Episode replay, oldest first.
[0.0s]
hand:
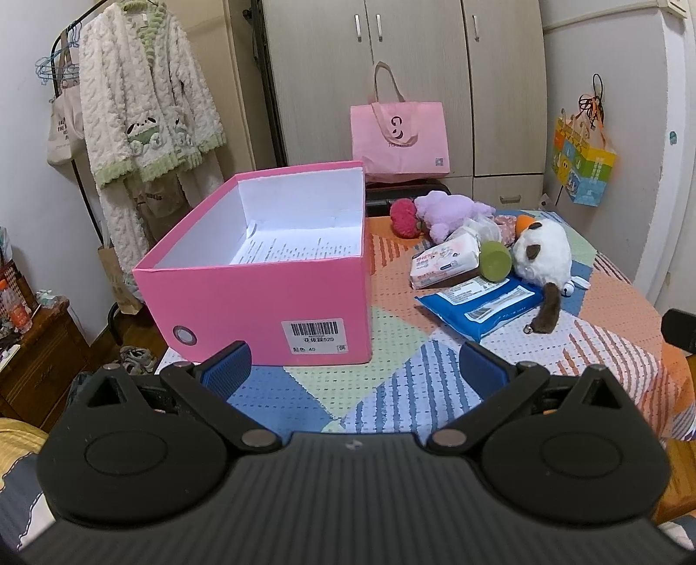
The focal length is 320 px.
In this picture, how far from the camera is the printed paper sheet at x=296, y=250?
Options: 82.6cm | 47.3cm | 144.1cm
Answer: 47.3cm
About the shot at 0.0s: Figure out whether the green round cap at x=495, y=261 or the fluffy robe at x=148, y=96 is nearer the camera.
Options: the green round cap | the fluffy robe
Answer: the green round cap
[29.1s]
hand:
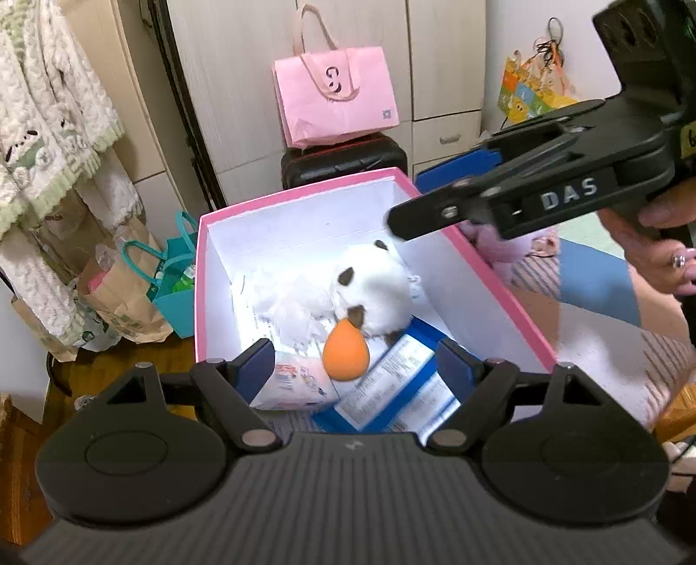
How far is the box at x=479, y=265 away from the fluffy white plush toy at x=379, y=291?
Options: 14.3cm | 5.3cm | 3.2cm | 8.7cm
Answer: 8.7cm
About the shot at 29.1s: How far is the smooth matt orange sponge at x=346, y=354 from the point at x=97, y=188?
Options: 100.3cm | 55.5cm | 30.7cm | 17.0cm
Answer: 100.3cm
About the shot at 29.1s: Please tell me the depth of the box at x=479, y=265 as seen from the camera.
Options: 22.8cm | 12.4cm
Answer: 22.8cm
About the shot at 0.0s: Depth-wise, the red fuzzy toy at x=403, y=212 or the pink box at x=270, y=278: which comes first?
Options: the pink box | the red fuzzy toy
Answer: the pink box
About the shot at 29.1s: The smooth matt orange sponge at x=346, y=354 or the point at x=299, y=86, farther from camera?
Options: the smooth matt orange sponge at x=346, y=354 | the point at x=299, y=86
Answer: the point at x=299, y=86
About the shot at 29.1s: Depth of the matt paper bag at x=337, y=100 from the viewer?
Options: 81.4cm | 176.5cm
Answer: 81.4cm
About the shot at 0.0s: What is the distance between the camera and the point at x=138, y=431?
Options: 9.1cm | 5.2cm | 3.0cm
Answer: 5.2cm
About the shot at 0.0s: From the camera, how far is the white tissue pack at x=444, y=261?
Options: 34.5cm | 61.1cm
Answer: 34.5cm
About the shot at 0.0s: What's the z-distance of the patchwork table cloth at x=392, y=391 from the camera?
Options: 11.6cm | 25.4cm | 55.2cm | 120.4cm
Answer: 25.4cm
